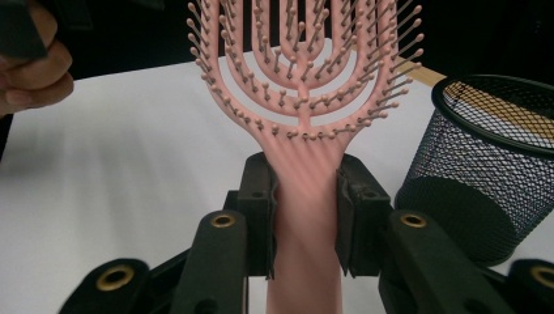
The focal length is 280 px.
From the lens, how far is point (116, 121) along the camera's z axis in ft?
1.051

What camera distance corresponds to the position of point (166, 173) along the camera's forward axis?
0.253m

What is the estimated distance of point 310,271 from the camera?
3.20 inches

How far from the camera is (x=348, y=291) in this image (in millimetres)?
173

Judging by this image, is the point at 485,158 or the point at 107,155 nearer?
the point at 485,158

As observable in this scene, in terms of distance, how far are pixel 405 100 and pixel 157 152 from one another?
30.5cm

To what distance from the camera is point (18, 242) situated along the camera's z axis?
198 mm

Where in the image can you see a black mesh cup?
(488, 162)

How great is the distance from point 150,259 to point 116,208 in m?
0.060

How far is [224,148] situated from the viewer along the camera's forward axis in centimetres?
28.2

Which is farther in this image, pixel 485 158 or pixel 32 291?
pixel 32 291

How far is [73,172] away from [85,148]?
0.117 feet

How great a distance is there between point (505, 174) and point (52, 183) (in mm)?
325

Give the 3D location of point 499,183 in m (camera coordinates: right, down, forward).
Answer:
(0.118, 0.014, 0.149)

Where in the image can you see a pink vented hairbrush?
(301, 72)

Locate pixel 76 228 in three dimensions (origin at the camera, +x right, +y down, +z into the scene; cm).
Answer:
(-14.7, 5.2, 20.7)

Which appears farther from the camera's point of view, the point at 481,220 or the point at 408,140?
the point at 408,140

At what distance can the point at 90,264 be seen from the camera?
18.5cm

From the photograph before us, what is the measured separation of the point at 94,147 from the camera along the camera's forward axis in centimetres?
28.2
